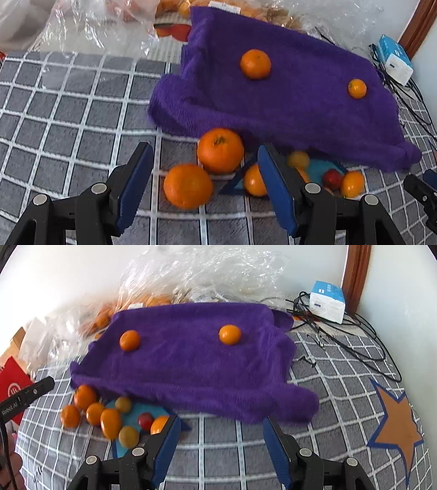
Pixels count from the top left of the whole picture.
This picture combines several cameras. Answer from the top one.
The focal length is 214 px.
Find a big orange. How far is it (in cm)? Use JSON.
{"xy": [220, 150], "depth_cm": 17.3}
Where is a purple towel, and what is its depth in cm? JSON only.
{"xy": [296, 108], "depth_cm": 25.6}
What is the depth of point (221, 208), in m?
0.17
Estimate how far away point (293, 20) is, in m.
0.35
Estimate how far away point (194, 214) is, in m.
0.16
